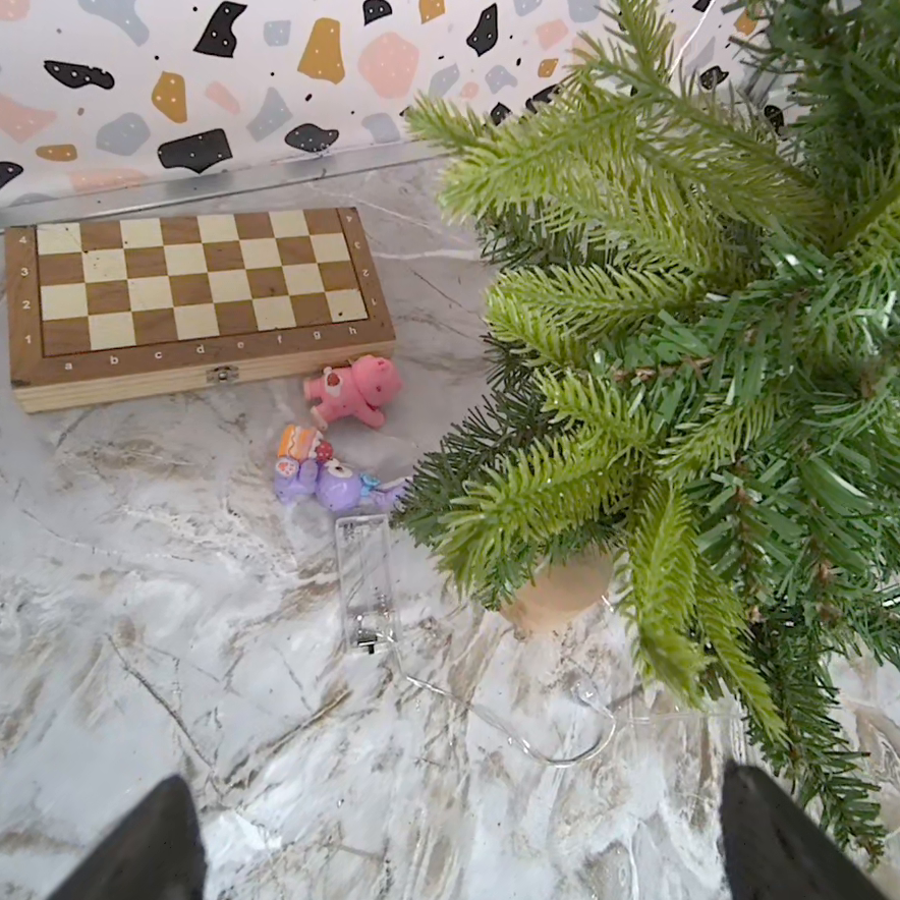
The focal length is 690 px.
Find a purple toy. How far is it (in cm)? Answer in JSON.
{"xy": [327, 480], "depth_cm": 42.9}
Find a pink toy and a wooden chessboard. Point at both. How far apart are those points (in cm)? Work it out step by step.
Pink toy: pixel (351, 388), depth ≈ 46.7 cm
Wooden chessboard: pixel (199, 301), depth ≈ 46.1 cm
Gap across the image ≈ 11.5 cm
Depth gap = 46.7 - 46.1 = 0.6 cm
Total distance = √(gap across the image² + depth gap²) = √(11.5² + 0.6²) = 11.5 cm
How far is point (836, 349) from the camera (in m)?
0.194
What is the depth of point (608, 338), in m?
0.198
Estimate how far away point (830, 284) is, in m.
0.182
